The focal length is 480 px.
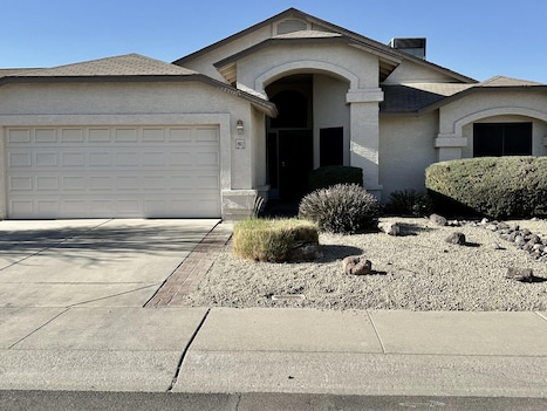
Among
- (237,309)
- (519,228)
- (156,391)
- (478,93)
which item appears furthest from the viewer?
(478,93)

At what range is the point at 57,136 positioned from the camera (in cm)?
1260

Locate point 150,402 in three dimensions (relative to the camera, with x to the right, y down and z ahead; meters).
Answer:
(-0.96, 1.53, 3.88)

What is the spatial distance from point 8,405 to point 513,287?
5.94 m

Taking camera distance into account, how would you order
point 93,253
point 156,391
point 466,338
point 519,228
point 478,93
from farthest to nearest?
point 478,93
point 519,228
point 93,253
point 466,338
point 156,391

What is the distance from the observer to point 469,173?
12.5 m

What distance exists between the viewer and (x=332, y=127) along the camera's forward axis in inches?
612

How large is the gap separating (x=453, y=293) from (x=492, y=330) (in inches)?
47.5

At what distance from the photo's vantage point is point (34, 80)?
40.3ft

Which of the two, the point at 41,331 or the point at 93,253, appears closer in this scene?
the point at 41,331

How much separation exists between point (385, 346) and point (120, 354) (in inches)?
100.0

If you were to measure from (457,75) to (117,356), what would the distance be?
54.7 feet

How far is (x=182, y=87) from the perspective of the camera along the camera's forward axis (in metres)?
12.3

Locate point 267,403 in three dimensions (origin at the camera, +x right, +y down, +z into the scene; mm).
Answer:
(-43, 1531, 3833)

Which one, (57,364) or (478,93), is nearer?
(57,364)

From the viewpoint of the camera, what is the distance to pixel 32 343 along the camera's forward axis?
493cm

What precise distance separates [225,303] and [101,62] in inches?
400

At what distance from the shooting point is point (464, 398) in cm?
389

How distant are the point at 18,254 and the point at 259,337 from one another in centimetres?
601

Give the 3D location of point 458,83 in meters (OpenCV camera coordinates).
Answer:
(6.89, -4.54, 17.73)

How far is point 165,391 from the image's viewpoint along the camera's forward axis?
4037 mm

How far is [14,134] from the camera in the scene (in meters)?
12.6

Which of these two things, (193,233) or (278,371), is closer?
(278,371)
